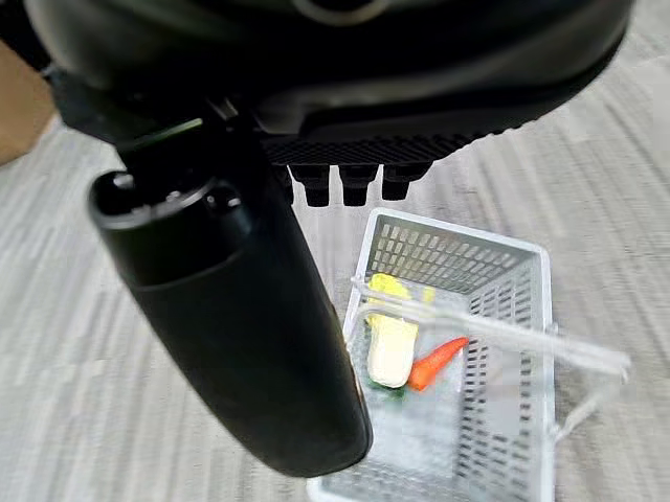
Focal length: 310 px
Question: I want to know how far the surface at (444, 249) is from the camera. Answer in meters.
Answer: approx. 0.53m

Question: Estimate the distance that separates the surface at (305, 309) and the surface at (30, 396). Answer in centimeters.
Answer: approx. 132cm

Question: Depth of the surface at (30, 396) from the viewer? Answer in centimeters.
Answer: approx. 94cm

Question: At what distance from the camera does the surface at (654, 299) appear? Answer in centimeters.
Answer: approx. 62cm

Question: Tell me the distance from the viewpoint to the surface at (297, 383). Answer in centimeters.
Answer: approx. 8cm

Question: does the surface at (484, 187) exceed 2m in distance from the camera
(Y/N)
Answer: N

